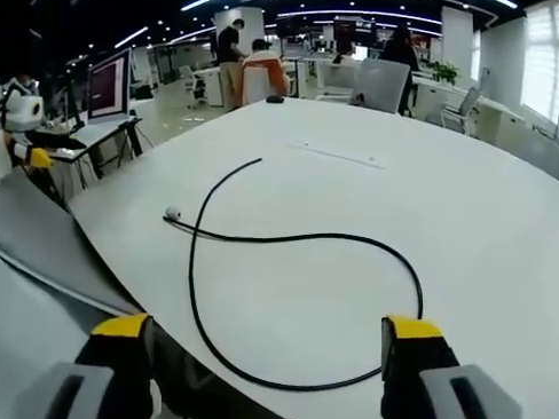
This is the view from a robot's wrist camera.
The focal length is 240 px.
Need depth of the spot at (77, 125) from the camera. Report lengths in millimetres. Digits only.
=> 1105
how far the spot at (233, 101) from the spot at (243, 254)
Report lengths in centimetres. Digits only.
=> 402.7
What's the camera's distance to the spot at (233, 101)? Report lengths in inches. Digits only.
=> 150.4
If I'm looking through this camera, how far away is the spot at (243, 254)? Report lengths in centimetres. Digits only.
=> 37.3
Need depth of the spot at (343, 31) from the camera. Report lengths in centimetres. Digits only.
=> 251.9
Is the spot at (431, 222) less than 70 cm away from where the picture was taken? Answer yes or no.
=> Yes
